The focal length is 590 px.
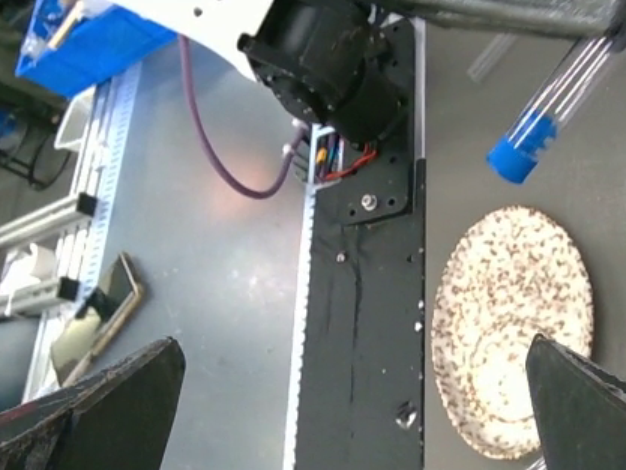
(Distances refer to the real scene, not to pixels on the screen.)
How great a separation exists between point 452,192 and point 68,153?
2733 millimetres

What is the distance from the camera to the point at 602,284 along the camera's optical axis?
0.359 m

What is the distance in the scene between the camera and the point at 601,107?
0.402 metres

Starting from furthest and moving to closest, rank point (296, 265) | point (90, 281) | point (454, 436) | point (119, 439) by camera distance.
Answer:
1. point (90, 281)
2. point (296, 265)
3. point (454, 436)
4. point (119, 439)

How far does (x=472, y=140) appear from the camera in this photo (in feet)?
1.528

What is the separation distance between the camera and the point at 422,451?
40.1 cm

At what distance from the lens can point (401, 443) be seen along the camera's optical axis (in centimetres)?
41.2

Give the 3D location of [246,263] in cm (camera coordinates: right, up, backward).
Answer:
(-6.4, -2.9, -58.9)

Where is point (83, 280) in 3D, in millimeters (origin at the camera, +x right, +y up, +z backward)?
(-294, -59, -784)

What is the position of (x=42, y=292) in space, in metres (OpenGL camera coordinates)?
(-0.348, -0.075, -0.791)

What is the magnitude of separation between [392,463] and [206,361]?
0.234 m

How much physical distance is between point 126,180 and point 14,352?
0.954 ft

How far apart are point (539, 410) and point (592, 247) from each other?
27.5 centimetres

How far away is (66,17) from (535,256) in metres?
0.789

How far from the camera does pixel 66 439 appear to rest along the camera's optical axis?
0.307ft

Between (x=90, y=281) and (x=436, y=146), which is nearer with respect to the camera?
(x=436, y=146)

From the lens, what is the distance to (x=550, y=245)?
0.385 meters

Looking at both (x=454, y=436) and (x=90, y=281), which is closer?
(x=454, y=436)

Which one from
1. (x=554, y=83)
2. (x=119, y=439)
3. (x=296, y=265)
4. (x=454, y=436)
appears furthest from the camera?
(x=296, y=265)

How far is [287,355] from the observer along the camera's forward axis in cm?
51.1

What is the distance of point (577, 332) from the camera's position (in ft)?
1.157

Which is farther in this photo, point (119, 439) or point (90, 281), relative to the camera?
point (90, 281)

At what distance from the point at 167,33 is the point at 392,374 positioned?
1.988 feet
